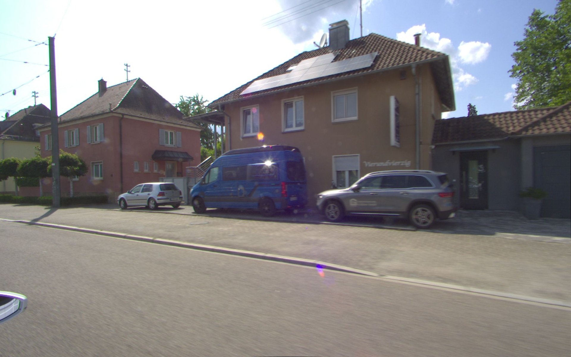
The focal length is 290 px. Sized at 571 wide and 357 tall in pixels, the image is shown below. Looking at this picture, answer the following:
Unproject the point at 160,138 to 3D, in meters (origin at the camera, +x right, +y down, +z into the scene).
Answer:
(-11.17, -3.93, 26.07)

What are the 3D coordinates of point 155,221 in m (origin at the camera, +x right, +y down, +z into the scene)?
(-5.12, 1.41, 11.44)

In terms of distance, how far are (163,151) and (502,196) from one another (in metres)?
23.8

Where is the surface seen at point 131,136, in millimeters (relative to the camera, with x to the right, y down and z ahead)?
(-12546, -3748, 23807)

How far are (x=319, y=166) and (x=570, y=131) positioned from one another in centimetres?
884

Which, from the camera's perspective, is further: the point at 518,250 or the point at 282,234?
the point at 282,234

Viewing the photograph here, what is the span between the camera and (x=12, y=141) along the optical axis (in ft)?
114

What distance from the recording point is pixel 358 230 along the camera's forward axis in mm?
8839

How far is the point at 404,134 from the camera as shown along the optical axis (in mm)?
11751

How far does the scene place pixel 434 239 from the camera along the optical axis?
7.40 metres

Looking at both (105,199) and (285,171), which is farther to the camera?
(105,199)

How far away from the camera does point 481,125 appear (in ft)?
41.1

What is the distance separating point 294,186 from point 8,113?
164ft

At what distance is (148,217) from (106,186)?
13.6 meters

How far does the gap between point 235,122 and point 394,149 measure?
345 inches

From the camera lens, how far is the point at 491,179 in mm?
11475

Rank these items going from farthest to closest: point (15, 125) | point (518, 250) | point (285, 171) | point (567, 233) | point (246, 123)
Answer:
point (15, 125) > point (246, 123) > point (285, 171) > point (567, 233) > point (518, 250)

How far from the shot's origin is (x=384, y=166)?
12.2m

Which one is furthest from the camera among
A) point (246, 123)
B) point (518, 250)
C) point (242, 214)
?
point (246, 123)

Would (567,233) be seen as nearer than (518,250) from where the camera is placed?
No

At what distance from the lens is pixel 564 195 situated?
32.7ft

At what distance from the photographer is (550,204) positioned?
10155mm

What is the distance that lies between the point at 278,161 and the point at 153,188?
8043 mm
